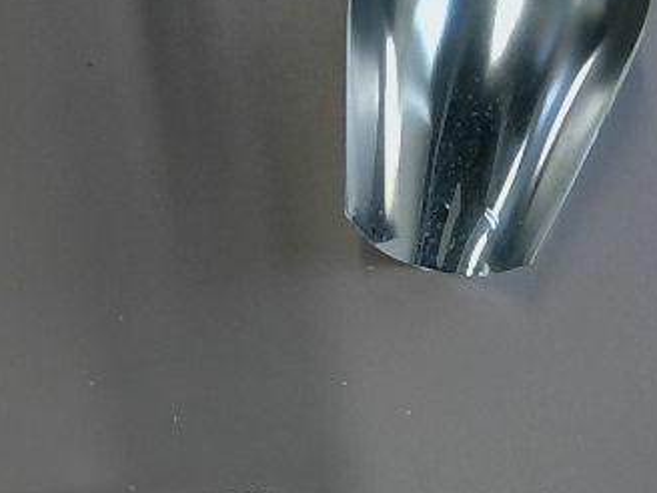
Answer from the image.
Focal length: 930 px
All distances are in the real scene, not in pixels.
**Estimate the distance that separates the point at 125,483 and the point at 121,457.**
0.4 inches

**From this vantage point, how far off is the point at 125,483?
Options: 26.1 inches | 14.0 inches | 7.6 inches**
14.0 inches

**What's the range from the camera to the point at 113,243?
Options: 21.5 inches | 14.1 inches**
14.1 inches

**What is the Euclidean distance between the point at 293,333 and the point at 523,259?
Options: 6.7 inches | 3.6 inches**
3.6 inches

